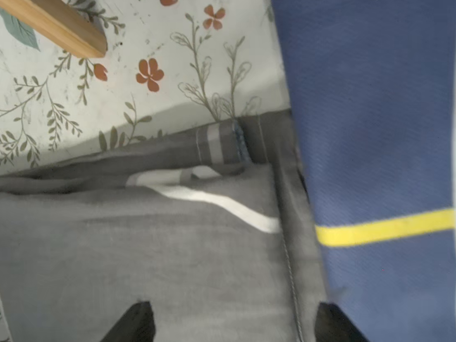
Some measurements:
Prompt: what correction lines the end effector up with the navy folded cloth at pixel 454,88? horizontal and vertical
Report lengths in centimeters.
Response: right 8.6 cm, then up 6.2 cm

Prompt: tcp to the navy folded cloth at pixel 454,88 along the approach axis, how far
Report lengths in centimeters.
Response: 5.1 cm

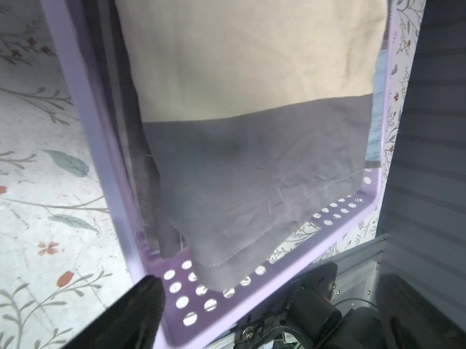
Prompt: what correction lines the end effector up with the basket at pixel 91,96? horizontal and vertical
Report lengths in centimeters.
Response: left 6.9 cm, then up 6.8 cm

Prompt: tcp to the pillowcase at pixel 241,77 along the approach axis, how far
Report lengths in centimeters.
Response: 6.8 cm

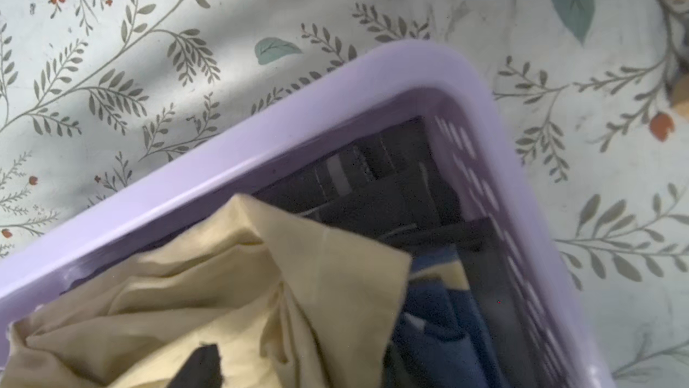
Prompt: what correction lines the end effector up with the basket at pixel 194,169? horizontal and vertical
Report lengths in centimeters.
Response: left 3.2 cm, then up 3.9 cm

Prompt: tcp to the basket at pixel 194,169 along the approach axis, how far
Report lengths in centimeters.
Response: 2.7 cm

